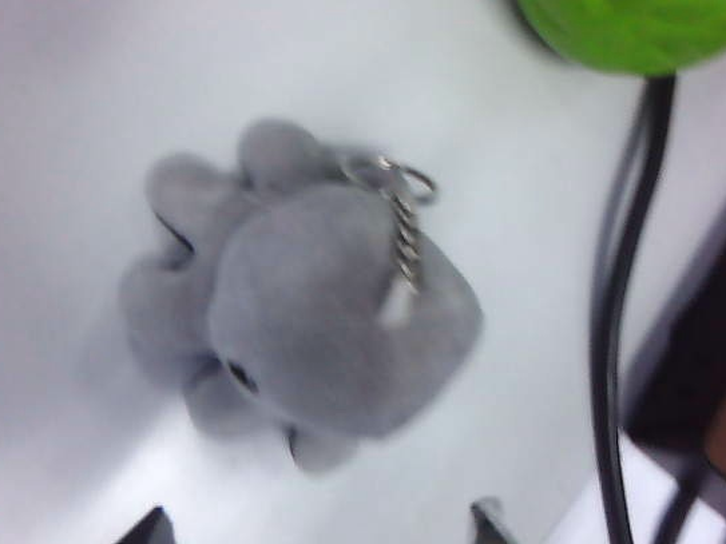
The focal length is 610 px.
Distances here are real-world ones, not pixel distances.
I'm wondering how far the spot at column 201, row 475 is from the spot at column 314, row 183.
3.3 in.
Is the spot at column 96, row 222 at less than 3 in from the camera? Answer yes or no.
No.
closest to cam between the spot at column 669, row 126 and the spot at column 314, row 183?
The spot at column 314, row 183.
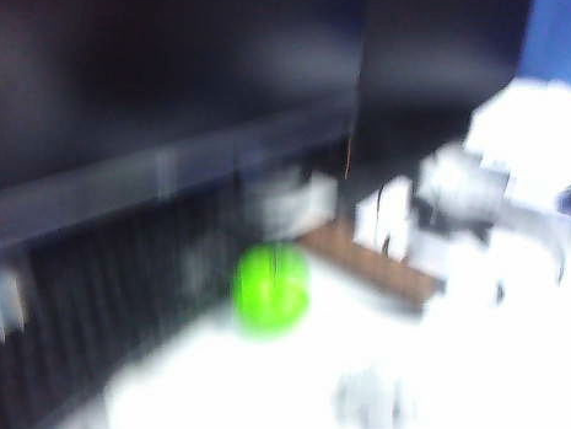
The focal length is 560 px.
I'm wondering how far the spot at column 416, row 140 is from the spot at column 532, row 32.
13.2 in.
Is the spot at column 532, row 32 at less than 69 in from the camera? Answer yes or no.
Yes.
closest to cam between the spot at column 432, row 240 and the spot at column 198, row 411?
The spot at column 198, row 411.
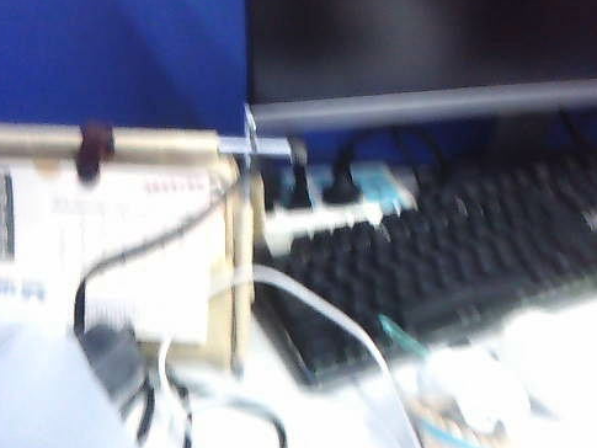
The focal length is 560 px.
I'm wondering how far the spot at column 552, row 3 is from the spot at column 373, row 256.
9.1 in.
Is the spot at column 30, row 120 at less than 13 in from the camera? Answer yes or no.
No.
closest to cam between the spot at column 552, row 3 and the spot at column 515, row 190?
The spot at column 552, row 3.
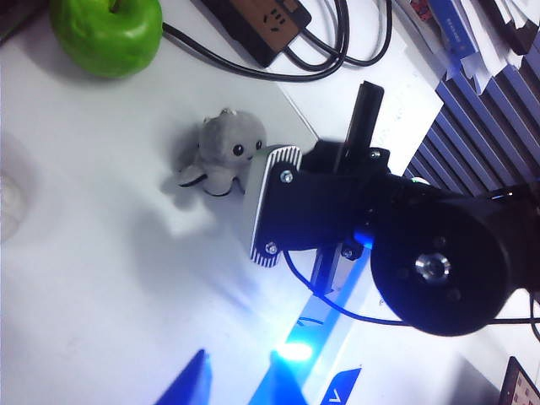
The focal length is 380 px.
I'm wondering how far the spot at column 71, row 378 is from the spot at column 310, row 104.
13.8 in.
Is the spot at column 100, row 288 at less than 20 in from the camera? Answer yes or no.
Yes.
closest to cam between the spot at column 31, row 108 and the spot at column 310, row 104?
The spot at column 31, row 108.
